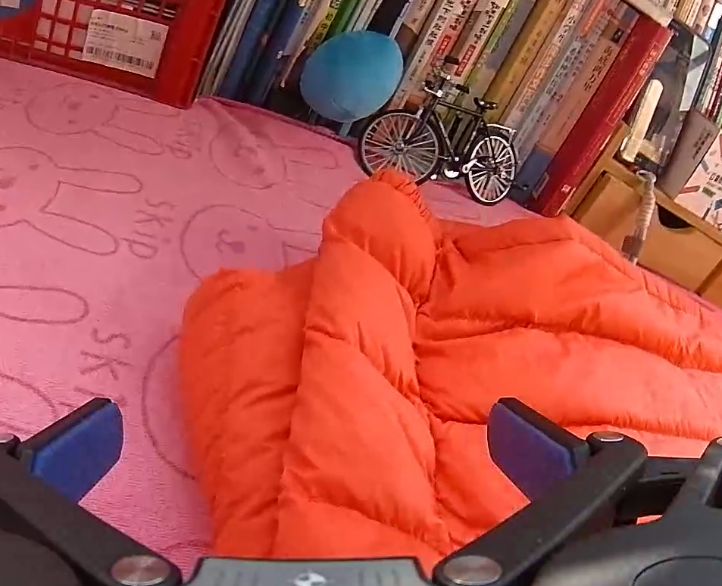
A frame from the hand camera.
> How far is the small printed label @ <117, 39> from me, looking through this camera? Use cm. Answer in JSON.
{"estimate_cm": 34.8}
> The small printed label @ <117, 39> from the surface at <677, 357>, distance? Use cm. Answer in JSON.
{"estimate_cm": 41.0}
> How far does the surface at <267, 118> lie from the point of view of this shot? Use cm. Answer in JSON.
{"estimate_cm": 41.3}
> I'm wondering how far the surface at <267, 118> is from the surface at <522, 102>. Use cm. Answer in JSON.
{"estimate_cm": 24.1}
